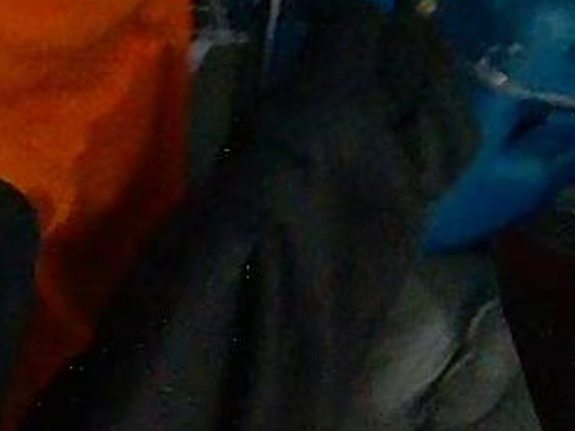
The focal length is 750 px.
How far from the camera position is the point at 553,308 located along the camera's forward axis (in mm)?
94

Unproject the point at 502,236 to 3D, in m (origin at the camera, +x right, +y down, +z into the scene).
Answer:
(0.029, 0.003, 0.107)

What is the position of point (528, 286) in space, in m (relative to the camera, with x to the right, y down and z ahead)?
(0.030, 0.009, 0.100)

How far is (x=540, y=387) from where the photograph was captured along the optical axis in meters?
0.098

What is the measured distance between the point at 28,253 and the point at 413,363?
2.299 ft

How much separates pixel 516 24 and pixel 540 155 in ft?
0.404

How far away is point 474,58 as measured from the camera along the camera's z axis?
0.667 meters

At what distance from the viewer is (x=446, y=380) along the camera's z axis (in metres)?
0.754

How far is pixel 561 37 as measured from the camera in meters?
0.618

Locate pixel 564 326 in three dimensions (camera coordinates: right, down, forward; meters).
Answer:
(0.032, 0.013, 0.091)

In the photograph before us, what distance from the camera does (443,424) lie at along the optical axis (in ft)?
2.521

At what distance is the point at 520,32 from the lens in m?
0.628

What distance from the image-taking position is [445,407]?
0.763 meters

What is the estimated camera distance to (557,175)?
711mm
